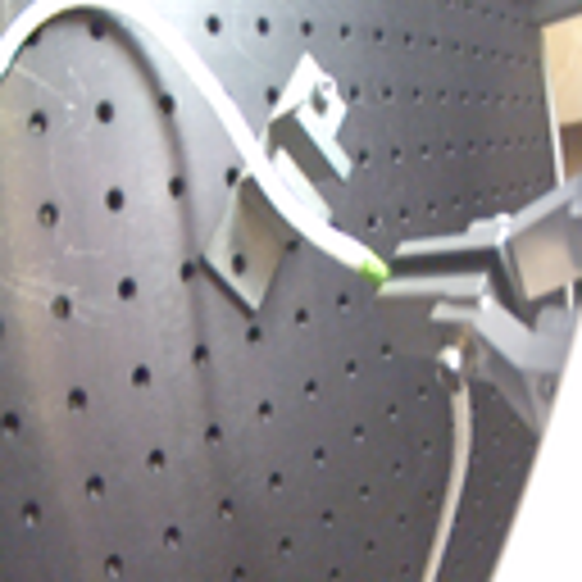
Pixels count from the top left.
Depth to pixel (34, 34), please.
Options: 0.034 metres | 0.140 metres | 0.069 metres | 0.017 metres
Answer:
0.140 metres
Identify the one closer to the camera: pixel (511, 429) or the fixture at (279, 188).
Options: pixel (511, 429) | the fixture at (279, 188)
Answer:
the fixture at (279, 188)
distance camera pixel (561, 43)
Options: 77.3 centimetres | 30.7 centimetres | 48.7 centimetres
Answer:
77.3 centimetres
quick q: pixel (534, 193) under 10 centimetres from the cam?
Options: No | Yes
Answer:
No
